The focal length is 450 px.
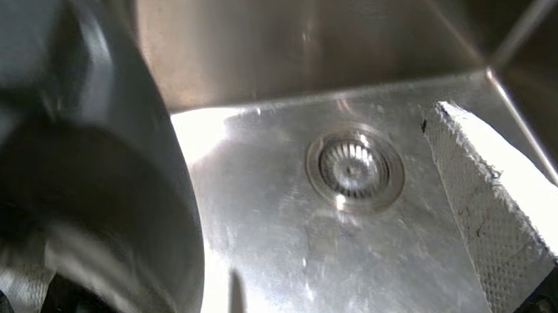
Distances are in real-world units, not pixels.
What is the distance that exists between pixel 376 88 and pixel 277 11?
21.6cm

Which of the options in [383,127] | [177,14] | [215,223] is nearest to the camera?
[177,14]

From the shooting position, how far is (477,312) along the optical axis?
50.2 cm

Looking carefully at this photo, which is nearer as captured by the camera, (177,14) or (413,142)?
(177,14)

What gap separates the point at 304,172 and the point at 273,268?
12.5 centimetres

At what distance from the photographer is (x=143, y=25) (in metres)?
0.419

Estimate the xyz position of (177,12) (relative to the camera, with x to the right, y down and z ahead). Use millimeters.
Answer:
(-97, -137, 418)

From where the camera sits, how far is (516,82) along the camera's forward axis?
24.67 inches

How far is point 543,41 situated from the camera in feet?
1.905

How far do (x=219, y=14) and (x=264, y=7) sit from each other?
1.83 inches

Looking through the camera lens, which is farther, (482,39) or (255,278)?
(482,39)

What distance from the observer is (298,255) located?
1.651 feet

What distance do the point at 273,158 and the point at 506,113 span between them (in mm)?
318

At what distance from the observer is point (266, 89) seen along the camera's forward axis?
0.570 meters

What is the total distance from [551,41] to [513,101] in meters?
0.089

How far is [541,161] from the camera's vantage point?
593 mm

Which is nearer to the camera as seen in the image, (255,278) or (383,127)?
(255,278)

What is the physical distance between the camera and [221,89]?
1.783 feet

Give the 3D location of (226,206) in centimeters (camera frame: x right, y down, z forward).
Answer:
(-6.1, 5.6, 51.7)

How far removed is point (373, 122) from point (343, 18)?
0.525ft

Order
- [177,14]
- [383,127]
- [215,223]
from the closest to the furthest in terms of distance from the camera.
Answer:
[177,14] < [215,223] < [383,127]

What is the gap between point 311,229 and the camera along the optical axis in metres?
0.521

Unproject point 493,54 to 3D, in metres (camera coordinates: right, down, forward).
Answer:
(0.275, -0.134, 0.626)
